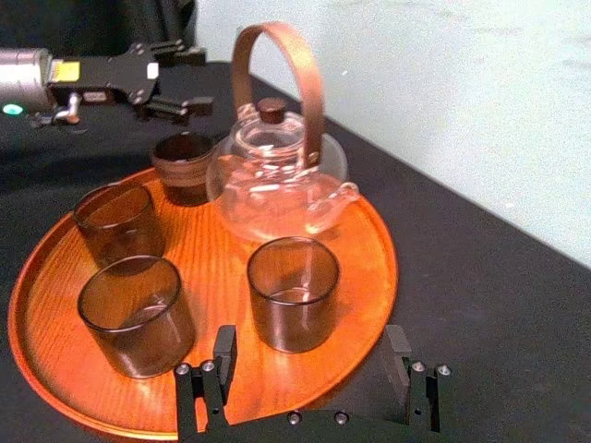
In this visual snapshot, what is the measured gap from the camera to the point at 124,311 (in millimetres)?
284

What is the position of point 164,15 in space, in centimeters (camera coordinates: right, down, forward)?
(-33.1, -52.9, 89.7)

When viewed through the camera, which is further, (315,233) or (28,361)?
(315,233)

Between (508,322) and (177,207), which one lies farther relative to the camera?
(177,207)

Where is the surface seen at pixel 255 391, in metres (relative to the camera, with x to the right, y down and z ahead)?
(-0.029, 0.113, 0.249)

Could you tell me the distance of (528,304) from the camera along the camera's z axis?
306 millimetres

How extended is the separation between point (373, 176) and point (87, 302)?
34.3 cm

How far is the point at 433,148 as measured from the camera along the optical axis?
17.65 inches

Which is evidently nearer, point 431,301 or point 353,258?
point 431,301

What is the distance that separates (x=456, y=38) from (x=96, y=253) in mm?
407

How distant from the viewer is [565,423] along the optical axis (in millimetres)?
234

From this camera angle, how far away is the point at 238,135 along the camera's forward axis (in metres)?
0.343

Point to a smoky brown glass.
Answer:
(183, 166)

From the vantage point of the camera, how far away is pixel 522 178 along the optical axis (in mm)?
367

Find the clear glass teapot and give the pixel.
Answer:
(278, 176)

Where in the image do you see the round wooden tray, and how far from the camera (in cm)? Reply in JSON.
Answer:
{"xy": [369, 268], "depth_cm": 33.6}

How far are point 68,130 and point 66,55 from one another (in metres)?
0.434

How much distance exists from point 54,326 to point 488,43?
1.511 feet

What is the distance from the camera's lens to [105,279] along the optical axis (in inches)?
10.09

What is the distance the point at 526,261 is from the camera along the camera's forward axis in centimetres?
34.4
